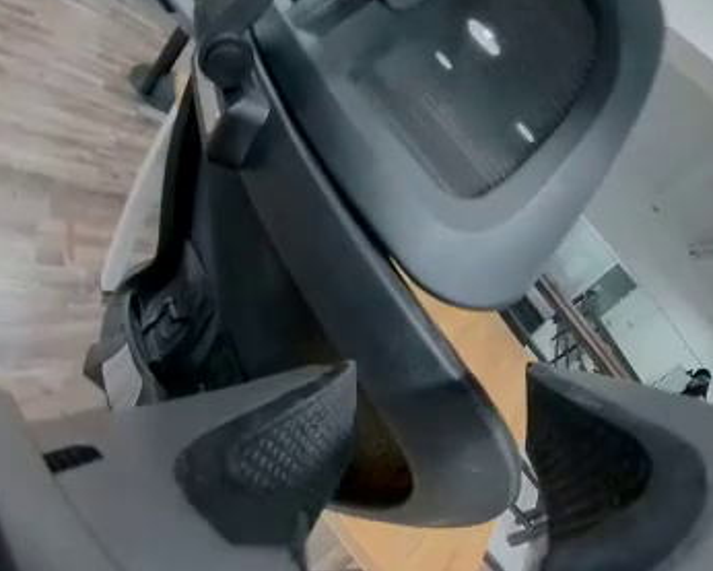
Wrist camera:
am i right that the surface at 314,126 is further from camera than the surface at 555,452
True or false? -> true
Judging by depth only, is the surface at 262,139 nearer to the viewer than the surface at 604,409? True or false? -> false
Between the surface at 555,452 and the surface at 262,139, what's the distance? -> 162 millimeters
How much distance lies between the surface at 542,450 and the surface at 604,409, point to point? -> 37 millimeters
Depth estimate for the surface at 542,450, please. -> 87 millimeters
